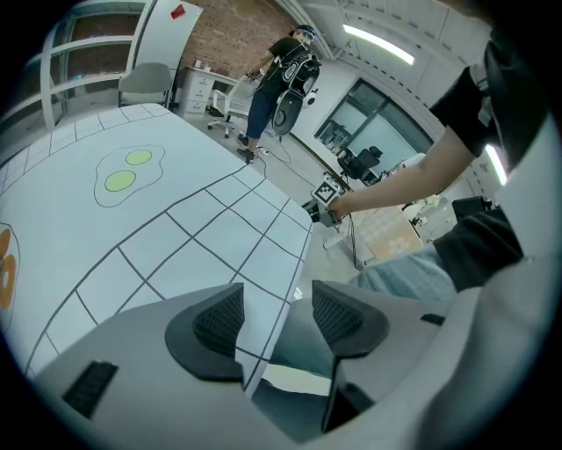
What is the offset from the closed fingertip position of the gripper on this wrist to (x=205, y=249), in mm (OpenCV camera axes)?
(-90, -21, 28)

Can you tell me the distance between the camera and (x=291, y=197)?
1547mm

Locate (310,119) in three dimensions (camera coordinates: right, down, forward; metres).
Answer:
(0.937, -2.846, 3.140)

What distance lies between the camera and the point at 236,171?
9.56 inches

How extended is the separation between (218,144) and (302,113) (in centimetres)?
417.1

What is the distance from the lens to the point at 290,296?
152mm

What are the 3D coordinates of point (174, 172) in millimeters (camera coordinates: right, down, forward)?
(-161, -75, 169)

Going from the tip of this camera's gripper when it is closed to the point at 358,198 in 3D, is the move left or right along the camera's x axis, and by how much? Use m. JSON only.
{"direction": "right", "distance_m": 0.253}

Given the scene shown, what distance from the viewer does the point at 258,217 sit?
20.5 cm

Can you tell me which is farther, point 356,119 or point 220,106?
point 356,119

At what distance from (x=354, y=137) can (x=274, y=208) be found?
13.101ft

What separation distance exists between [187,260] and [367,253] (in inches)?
89.97

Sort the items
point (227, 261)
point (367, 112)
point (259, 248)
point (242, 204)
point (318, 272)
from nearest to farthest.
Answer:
point (227, 261) → point (259, 248) → point (242, 204) → point (318, 272) → point (367, 112)

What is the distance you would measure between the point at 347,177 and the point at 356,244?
6.168ft

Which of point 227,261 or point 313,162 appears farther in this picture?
point 313,162

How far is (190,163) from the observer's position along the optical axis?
0.19 metres

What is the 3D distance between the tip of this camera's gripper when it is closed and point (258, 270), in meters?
0.06

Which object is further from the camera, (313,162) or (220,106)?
(313,162)

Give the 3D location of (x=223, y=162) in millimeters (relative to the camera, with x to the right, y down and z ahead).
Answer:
(-107, -117, 240)

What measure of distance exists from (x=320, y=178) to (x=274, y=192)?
2565mm

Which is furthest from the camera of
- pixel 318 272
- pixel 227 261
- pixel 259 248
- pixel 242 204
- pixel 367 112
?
pixel 367 112

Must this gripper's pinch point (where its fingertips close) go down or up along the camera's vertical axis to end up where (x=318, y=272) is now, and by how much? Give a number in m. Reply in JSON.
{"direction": "down", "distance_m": 0.420}

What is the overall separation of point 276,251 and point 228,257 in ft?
0.22

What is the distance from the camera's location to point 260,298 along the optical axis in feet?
0.45

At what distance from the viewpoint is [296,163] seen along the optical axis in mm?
2305

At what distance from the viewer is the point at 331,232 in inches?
62.34

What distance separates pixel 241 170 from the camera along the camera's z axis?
0.25 m
